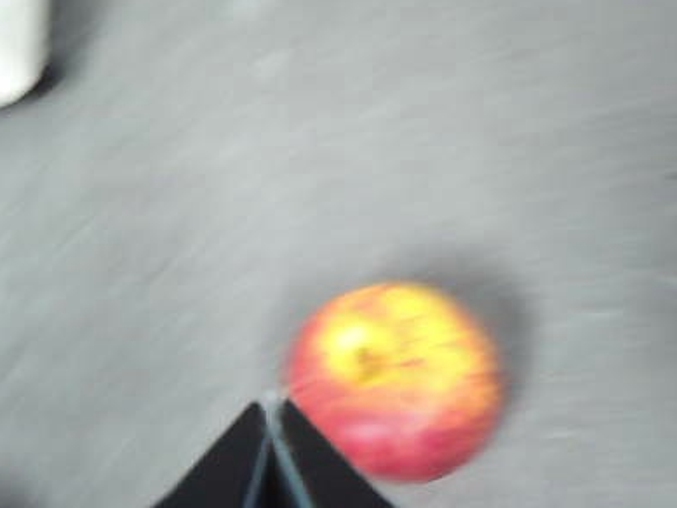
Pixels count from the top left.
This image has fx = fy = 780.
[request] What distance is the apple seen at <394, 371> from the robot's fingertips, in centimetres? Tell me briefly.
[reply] approx 14.9cm
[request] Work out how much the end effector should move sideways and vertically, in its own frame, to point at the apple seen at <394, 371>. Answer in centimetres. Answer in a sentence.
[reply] It's 4.2cm to the right and 6.1cm down.
